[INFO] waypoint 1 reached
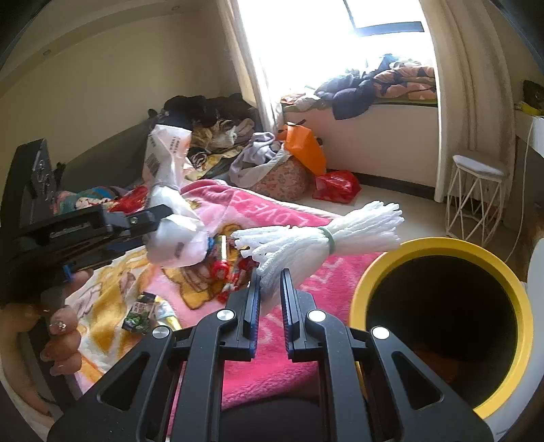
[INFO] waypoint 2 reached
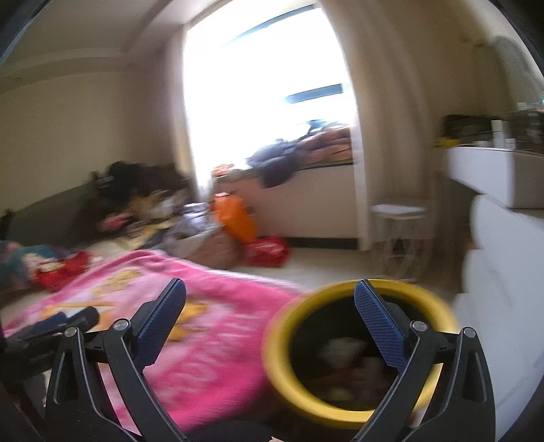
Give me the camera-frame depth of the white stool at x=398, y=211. ~88 cm
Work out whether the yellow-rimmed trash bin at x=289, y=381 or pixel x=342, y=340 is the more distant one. pixel x=342, y=340
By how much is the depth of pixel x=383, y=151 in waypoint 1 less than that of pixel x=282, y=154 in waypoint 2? 27 cm
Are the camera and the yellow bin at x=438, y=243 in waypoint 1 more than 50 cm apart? no
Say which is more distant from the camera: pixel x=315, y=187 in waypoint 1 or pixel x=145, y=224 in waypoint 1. pixel x=315, y=187 in waypoint 1
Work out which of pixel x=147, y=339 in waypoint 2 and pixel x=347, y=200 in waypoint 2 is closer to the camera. pixel x=147, y=339 in waypoint 2
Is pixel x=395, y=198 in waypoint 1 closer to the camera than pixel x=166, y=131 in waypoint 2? yes
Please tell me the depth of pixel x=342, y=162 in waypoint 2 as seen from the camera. ~132 cm
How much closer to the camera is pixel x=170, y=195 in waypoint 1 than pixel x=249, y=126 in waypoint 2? 217 cm
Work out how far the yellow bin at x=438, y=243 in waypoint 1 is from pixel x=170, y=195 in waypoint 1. ~35 cm
